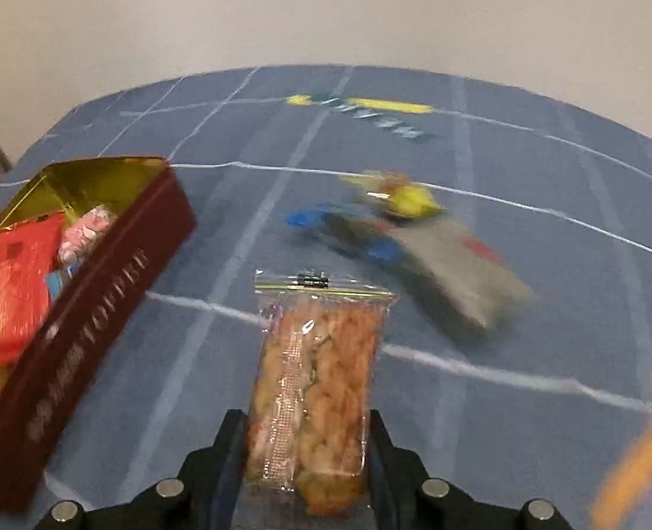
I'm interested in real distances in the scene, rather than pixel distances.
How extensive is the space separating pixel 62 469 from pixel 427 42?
1.659ft

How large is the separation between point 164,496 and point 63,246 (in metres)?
0.214

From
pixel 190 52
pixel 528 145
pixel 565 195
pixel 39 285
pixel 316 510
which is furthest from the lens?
pixel 190 52

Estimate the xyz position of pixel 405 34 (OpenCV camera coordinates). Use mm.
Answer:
(96, -277, 358)

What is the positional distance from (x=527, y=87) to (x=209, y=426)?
467 millimetres

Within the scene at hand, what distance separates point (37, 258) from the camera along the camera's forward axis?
18.7cm

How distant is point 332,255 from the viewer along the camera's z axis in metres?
0.202

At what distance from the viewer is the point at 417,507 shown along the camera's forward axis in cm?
6.5

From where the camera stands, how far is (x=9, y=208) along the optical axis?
0.220 metres

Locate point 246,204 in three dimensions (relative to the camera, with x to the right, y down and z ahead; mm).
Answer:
(-53, -42, 241)

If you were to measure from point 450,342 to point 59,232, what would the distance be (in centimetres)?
25.7

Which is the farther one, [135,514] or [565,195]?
[565,195]

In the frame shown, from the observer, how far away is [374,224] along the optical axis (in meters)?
0.191

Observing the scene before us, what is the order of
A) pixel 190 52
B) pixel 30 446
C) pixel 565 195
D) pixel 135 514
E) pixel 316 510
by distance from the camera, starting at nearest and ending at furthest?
pixel 135 514 < pixel 316 510 < pixel 30 446 < pixel 565 195 < pixel 190 52

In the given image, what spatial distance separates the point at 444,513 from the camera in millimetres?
59

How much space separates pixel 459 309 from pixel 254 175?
0.181 metres

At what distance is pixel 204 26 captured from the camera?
0.402m

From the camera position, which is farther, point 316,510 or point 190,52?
point 190,52

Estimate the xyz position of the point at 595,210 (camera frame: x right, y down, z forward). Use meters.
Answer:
(0.205, -0.051, 0.217)

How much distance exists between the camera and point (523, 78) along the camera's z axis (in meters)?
0.345

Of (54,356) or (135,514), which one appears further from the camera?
(54,356)

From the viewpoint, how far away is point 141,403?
0.496 feet

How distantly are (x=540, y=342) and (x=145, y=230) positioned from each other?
219 millimetres
